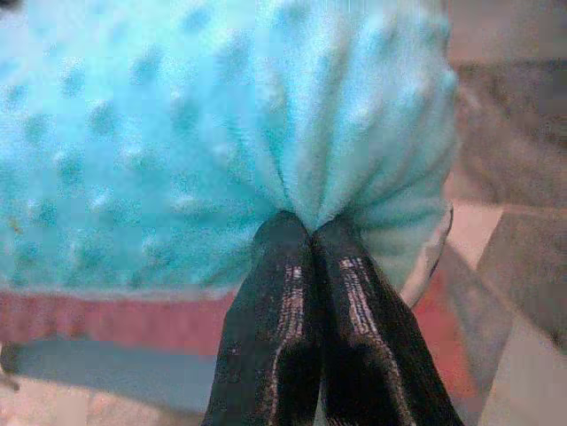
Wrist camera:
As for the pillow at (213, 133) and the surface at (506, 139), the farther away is the surface at (506, 139).
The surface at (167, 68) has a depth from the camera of 9.1cm.
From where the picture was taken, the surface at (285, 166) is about 9.0cm away.
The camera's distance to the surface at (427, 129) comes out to 9.9cm.
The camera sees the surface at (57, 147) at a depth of 10.0cm.
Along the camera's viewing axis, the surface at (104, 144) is 9.6cm out.
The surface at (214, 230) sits 10.5cm from the camera.
